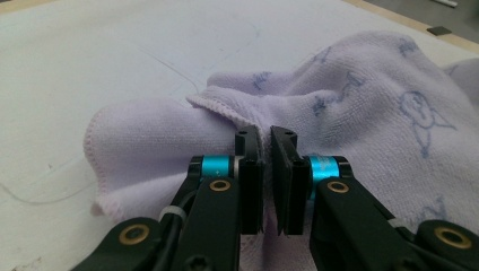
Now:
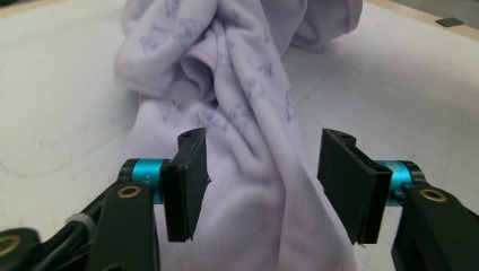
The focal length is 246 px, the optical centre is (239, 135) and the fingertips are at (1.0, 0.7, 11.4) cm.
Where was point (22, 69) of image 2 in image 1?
[17, 78]
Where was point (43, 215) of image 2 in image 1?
[65, 248]
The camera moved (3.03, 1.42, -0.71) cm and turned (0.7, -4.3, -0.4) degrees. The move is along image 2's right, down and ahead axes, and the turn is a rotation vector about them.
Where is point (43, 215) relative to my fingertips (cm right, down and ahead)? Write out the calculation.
In image 1: (65, 248)
Lens distortion: small
Without the rotation = (65, 248) rotated by (-0.7, 4.3, 0.4) degrees = (90, 245)
Parallax in x = 90 - 43 = 47 px
Pixels from centre = 90 - 239 = -149 px
Depth = (focal length × move right - pixels from centre × move ahead) / parallax = (246 × 3.03 - (-149) × (-0.71)) / 47 = (745.38 - 105.79) / 47 = 639.59 / 47 = 13.6 cm
Right of the camera ≈ -11.0 cm
Down from the camera ≈ 4.5 cm
Offset = (right, down, depth) - fingertips = (-11.0, 4.5, 13.6) - (1.0, 0.7, 11.4) = (-12.0, 3.8, 2.2) cm
If I closed now, would that point be between the fingertips? no
